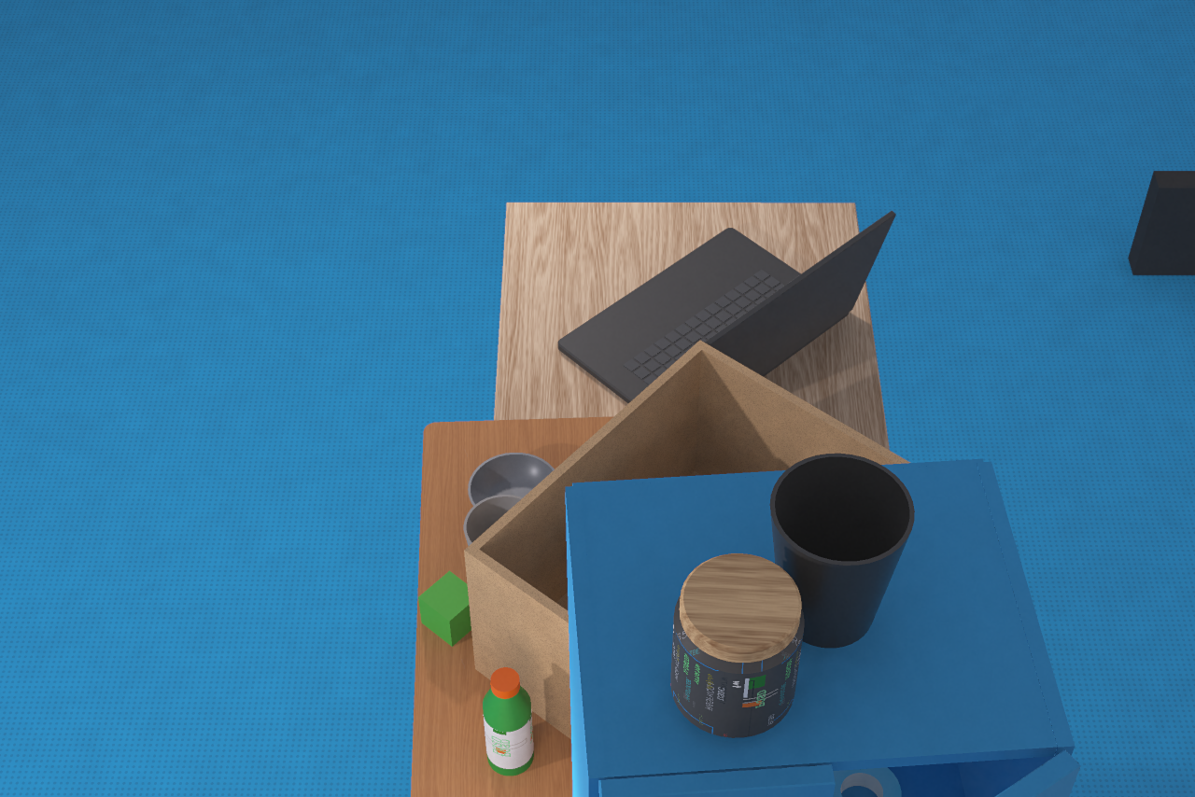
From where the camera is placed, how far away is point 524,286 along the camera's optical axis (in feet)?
8.038

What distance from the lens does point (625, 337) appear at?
2365mm

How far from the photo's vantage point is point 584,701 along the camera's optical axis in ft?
3.748

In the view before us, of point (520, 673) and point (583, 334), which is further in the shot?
point (583, 334)

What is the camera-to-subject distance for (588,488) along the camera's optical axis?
1262 mm

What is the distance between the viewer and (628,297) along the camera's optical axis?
2416 millimetres

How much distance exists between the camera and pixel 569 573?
1264 millimetres

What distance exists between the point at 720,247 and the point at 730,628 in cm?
146.4

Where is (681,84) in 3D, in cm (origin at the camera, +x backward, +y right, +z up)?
(-418.3, 19.8, 73.5)

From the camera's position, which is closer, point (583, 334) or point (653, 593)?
point (653, 593)

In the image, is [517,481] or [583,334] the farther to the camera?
[583,334]

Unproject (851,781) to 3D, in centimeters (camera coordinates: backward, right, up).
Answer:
(-136.6, 19.4, -29.3)

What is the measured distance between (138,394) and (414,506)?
63.2cm

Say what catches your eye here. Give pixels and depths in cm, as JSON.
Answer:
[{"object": "bottle", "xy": [508, 724], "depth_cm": 185.8}, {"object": "cube", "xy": [446, 608], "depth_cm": 202.2}]

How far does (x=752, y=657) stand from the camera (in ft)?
3.473

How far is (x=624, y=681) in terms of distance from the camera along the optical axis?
3.783 feet

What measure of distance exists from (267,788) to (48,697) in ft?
1.420

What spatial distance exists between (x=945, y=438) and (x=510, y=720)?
1.774 metres
